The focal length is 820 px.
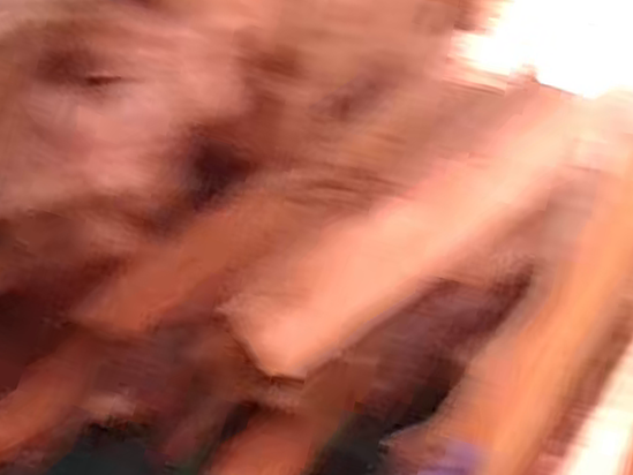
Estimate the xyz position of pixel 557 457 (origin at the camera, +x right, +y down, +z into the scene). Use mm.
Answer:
(107, 98, 363)

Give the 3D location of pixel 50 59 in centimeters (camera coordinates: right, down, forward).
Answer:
(-17.8, -11.9, 55.7)

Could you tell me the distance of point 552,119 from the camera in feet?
2.807

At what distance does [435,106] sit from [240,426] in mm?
400

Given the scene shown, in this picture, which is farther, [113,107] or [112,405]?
[112,405]

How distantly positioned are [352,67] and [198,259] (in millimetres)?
278

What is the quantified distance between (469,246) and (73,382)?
388 mm

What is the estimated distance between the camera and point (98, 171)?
671mm

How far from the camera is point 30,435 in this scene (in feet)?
2.392

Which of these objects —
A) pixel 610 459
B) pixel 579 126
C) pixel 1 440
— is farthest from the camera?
pixel 579 126

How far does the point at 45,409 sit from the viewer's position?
74.6cm

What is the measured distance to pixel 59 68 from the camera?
56.8 cm

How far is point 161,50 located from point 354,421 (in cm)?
33.5

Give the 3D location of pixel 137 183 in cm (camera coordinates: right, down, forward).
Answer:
(-15.2, -4.6, 70.4)

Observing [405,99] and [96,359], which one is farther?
[405,99]

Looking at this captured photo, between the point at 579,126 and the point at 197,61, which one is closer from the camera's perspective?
the point at 197,61

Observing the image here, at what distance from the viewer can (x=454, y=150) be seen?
34.05 inches

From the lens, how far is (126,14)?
574 millimetres

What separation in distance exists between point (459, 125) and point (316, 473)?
403 millimetres

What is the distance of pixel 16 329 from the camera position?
0.741m

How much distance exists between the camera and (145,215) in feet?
2.433

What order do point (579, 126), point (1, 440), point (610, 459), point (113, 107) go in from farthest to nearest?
1. point (579, 126)
2. point (1, 440)
3. point (113, 107)
4. point (610, 459)

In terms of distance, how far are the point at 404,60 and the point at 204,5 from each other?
0.341 meters
